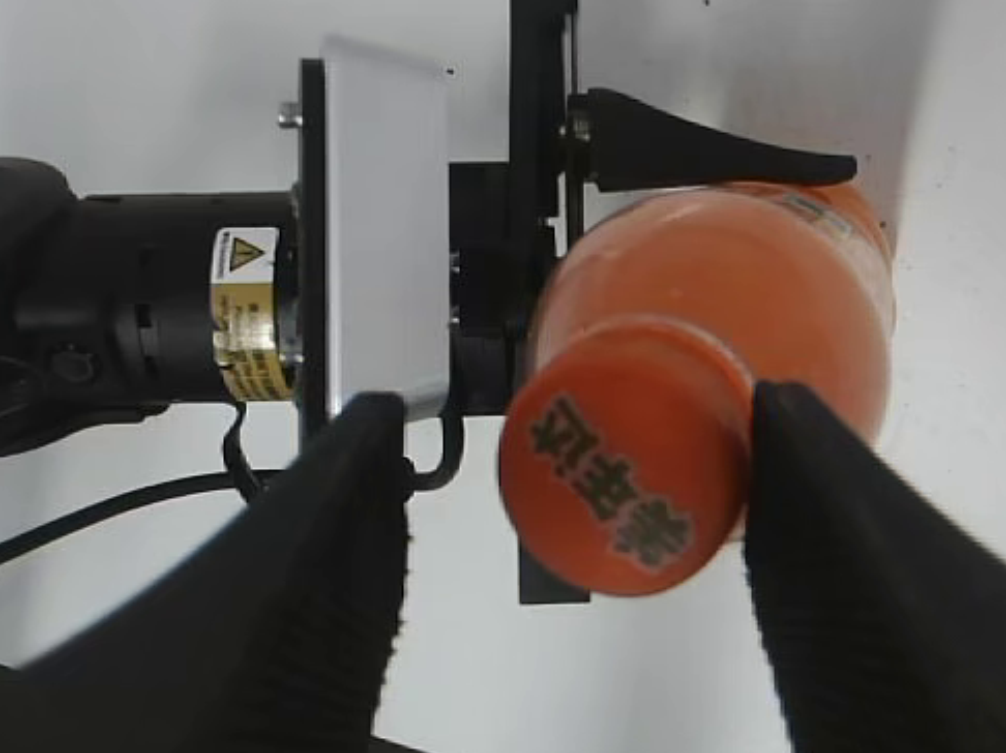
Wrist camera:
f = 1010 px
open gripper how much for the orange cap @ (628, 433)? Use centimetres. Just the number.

2.9

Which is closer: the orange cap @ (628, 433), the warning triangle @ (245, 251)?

orange cap

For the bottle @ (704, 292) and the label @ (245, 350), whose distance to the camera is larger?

label

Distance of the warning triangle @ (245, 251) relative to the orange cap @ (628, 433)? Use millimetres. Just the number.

157

